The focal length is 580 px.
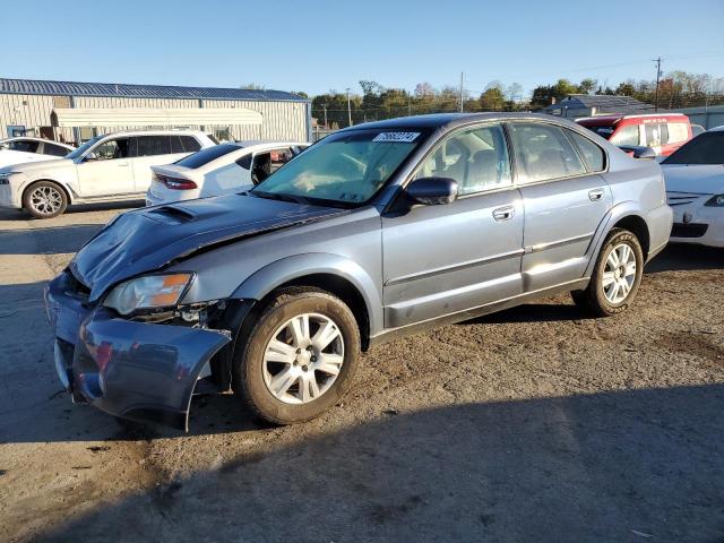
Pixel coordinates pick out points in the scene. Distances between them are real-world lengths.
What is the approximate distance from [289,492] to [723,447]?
2.16 metres

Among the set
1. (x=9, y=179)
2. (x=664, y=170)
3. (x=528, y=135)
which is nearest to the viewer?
(x=528, y=135)

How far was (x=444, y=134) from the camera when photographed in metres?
3.85

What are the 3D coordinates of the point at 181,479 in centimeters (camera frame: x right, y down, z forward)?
(-85, 98, 275)

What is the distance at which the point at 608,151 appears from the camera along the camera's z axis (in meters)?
4.80

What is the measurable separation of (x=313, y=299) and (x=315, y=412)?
2.14 feet

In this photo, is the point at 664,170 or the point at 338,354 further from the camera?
the point at 664,170

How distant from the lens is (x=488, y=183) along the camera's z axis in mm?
3992

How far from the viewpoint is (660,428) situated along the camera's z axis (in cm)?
310

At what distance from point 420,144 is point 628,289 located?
8.05 ft

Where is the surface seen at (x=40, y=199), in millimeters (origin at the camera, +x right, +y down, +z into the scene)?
(-6372, -1422, 11484)

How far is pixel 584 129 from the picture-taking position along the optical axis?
15.4 feet

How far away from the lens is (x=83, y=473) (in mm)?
2809

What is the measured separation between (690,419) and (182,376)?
8.90 feet

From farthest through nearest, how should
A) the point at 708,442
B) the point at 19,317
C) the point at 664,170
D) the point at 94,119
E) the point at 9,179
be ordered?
1. the point at 94,119
2. the point at 9,179
3. the point at 664,170
4. the point at 19,317
5. the point at 708,442

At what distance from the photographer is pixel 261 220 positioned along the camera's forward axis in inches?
131

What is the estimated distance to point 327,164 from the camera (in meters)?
4.22

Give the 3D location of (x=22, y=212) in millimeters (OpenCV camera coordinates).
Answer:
(-7514, -1313, 12820)

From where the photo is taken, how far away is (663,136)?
40.1 ft

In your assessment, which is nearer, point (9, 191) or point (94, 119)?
point (9, 191)

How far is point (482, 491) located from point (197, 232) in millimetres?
1950

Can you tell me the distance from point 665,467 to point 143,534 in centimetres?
236

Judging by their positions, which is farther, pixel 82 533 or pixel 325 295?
pixel 325 295
